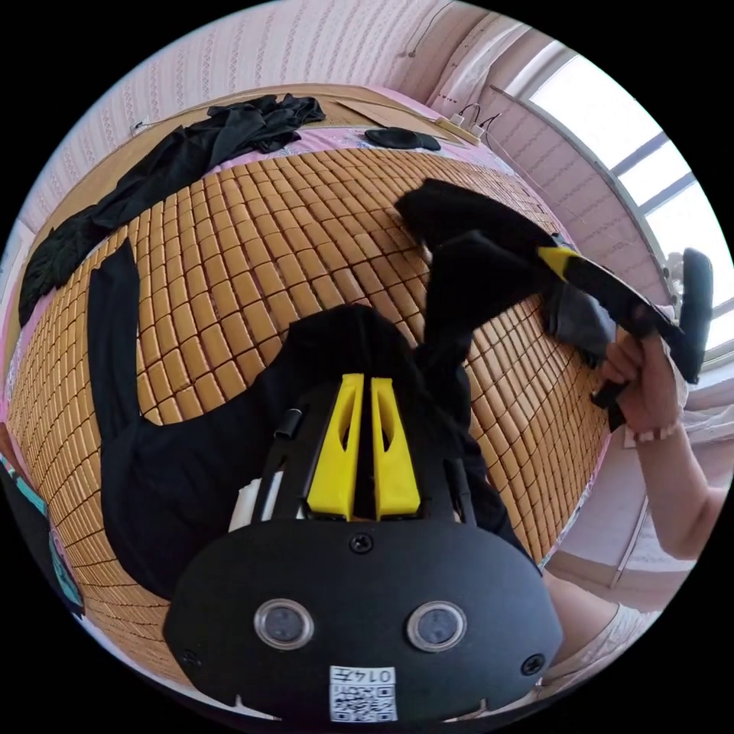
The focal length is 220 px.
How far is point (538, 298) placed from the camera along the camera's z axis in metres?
0.327

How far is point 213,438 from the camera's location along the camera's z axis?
0.523ft

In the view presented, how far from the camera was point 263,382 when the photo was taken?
17.9 centimetres

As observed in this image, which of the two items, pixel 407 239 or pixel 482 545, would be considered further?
pixel 407 239

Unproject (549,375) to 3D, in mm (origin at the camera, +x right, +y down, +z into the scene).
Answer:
(307, 2, 294)

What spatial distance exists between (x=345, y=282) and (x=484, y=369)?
0.655ft

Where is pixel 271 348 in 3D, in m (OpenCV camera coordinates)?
(-0.093, -0.025, 0.190)

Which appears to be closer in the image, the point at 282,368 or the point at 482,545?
the point at 482,545

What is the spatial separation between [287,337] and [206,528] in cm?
20.6

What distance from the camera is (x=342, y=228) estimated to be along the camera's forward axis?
23.5 cm

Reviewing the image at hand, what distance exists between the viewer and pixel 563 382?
0.303 metres

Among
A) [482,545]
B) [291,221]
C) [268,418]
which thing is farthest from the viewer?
[291,221]

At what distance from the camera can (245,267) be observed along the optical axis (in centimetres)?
19.4

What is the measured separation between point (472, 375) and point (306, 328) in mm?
195

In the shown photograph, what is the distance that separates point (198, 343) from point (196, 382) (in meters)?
0.039

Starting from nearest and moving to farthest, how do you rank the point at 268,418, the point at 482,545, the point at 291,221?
1. the point at 482,545
2. the point at 268,418
3. the point at 291,221

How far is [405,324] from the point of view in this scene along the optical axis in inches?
9.12

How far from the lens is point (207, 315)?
17.6 centimetres

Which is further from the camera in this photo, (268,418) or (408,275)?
(408,275)

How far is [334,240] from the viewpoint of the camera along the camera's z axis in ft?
0.754

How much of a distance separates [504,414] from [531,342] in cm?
14.5

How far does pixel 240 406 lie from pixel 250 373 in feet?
0.103

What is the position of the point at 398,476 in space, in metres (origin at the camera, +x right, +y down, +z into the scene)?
(0.010, 0.035, 0.069)
